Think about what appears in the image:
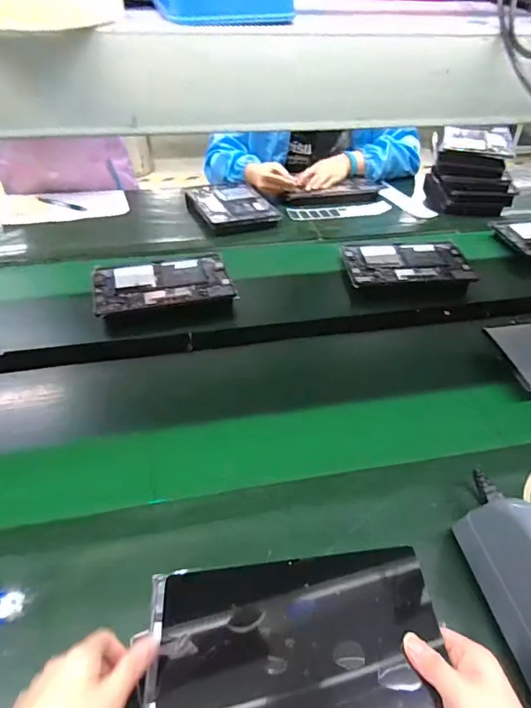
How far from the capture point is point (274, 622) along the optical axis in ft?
2.68

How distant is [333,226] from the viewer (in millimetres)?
1217

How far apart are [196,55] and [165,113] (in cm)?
3.5

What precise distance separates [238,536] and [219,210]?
2.763 feet

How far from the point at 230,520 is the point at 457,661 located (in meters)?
0.29

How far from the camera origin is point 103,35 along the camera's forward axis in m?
0.27

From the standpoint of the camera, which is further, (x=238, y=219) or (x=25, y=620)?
(x=238, y=219)

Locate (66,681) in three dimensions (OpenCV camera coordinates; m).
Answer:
(-0.149, 0.249, 0.313)

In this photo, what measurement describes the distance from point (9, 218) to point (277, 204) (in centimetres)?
64.4

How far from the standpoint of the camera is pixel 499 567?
429mm

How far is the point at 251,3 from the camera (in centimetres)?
29.4

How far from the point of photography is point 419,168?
146.1cm

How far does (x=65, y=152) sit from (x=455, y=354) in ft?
3.63

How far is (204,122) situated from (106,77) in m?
0.06

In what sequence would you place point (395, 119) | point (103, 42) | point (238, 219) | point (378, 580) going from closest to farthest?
point (103, 42)
point (395, 119)
point (378, 580)
point (238, 219)

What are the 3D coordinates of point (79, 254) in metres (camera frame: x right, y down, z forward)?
(-0.455, -0.229, 1.208)

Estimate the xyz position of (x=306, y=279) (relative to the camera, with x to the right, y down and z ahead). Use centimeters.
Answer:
(8.9, -14.0, 96.5)

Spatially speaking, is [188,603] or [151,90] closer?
[151,90]

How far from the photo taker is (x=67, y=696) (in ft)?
0.99

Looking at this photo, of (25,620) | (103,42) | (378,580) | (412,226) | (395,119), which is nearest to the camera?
(103,42)

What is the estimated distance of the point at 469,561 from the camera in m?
0.48

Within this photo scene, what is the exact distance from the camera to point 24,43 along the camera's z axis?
271 mm

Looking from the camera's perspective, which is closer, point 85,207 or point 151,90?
point 151,90
